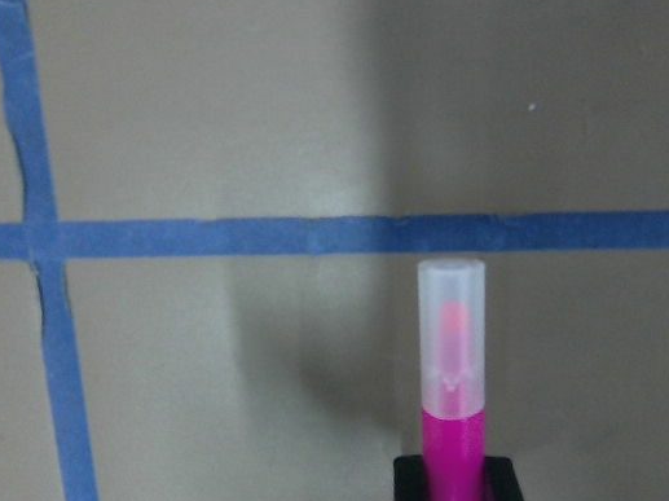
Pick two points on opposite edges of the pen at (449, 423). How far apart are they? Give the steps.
Real size ≈ 1.5 cm
Opposite edges: (422, 423), (483, 423)
Apparent size = 483 − 422 = 61 px
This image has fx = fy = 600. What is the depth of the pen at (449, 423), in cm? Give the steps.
Distance = focal length × real size ÷ apparent size = 600 × 1.5 ÷ 61 = 14.8 cm
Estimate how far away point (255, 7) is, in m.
0.148
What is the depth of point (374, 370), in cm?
16.7
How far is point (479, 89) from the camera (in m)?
0.151
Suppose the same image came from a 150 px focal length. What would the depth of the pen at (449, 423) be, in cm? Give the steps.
Distance = focal length × real size ÷ apparent size = 150 × 1.5 ÷ 61 = 3.7 cm
